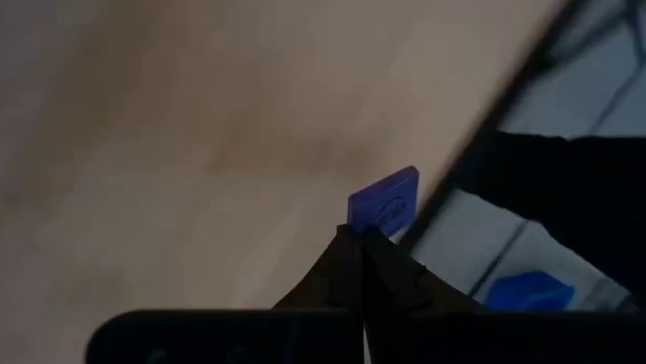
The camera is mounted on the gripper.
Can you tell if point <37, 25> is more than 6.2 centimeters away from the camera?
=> Yes
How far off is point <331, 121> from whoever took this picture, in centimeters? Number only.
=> 13.7
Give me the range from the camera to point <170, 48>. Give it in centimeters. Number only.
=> 10.2
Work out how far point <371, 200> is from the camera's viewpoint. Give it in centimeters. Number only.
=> 10.5
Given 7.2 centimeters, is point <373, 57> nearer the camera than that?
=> No
